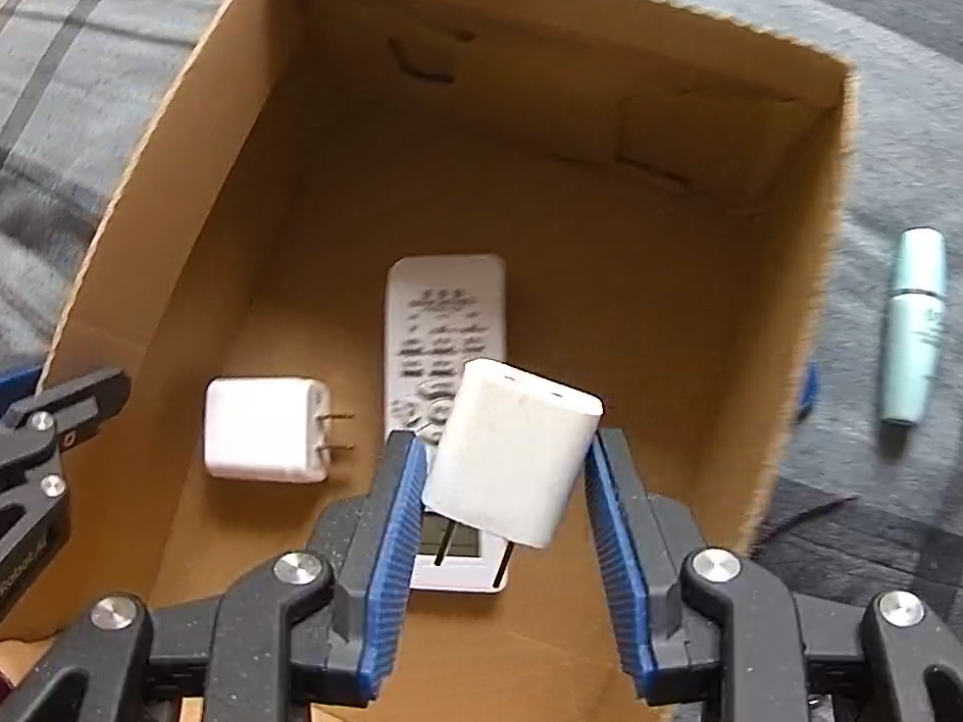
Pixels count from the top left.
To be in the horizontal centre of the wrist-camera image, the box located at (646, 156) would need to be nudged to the left.
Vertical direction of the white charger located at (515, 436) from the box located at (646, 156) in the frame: down
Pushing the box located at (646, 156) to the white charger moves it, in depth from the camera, closer
